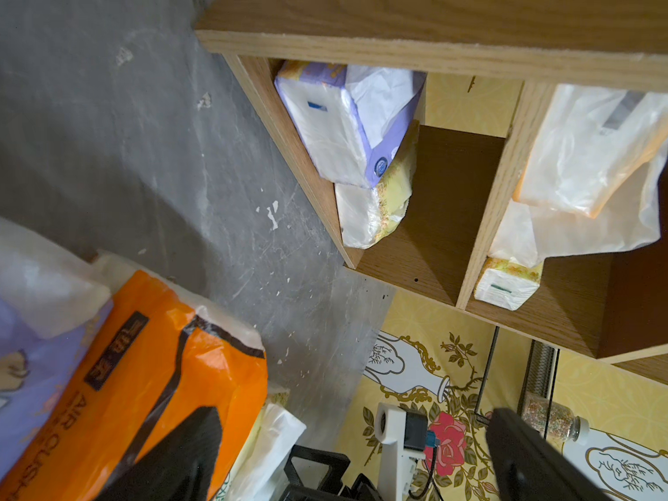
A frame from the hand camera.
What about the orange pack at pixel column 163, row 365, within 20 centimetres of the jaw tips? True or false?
True.
